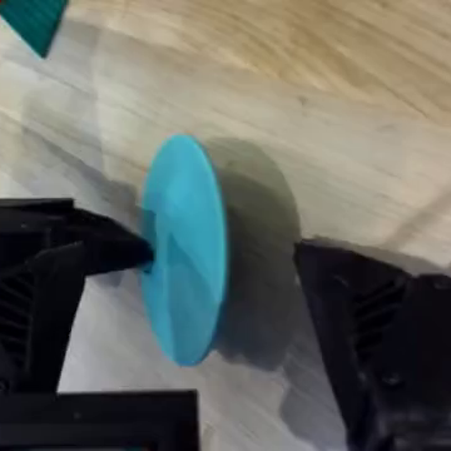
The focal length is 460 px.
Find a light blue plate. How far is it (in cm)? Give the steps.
Position in the image: (186, 276)
Endpoints: (184, 135), (184, 365)
Size in the image = 365 - 135 = 230 px
Real size ≈ 11.0 cm
Distance = focal length · real size / size in the image = 460 · 11.0 / 230 = 22.0 cm
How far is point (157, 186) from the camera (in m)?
0.26
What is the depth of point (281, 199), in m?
0.23
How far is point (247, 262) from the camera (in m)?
0.24
